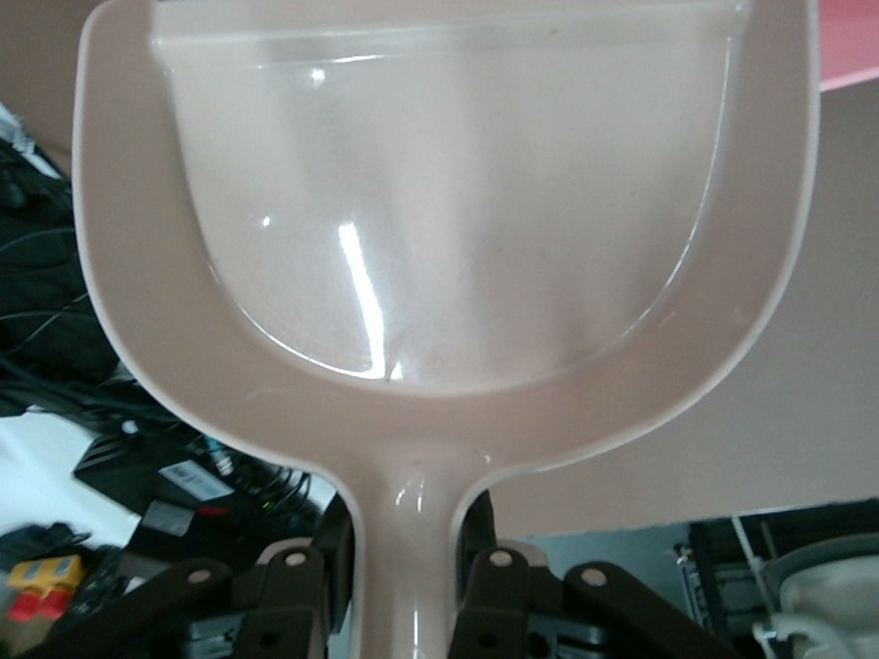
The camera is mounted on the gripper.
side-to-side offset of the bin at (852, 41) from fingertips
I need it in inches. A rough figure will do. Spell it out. Right: seven inches
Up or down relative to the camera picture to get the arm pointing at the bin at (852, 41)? Up
